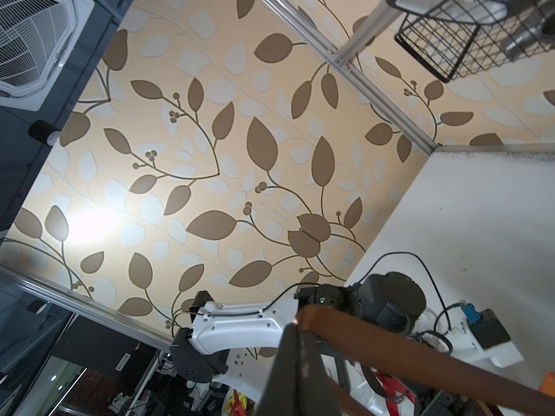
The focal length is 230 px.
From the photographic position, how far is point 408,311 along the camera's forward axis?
0.283 meters

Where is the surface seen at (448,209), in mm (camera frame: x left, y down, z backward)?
(-436, 3, -562)

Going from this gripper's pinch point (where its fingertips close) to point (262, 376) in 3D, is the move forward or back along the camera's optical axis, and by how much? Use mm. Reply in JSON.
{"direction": "forward", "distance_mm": 415}

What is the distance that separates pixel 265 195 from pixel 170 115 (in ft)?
1.227

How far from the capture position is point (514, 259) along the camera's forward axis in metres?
0.386

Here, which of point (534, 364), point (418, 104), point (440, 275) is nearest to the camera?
point (534, 364)

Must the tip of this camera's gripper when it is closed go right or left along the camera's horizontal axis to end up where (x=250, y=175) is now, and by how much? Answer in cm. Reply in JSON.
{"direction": "left", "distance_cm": 9.3}

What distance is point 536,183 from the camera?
40.8 centimetres

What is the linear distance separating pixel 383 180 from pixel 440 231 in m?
0.314

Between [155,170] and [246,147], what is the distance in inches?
11.75

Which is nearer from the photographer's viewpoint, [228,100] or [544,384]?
[544,384]

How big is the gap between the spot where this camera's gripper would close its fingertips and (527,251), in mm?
510

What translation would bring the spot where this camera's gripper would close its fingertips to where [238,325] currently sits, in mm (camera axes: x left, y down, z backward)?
(66, 121, -276)

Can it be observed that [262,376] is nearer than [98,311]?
Yes

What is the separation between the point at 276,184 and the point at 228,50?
41.2cm

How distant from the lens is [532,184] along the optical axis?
0.415 m

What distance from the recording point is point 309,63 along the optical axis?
2.398ft

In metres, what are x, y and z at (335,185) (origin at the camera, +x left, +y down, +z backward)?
(-0.212, -0.076, -0.823)

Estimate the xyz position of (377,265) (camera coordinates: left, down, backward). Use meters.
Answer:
(-0.313, 0.165, -0.701)

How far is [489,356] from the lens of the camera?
0.259 m

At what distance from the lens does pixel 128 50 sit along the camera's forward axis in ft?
2.290

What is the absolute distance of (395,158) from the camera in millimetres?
815

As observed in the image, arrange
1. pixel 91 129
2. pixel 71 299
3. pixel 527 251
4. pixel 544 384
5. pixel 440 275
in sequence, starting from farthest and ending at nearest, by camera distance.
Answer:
pixel 71 299
pixel 91 129
pixel 440 275
pixel 527 251
pixel 544 384

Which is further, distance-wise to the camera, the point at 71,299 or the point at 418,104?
the point at 71,299

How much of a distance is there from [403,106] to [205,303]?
731mm

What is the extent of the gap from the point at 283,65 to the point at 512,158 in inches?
25.39

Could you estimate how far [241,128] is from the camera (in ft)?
2.506
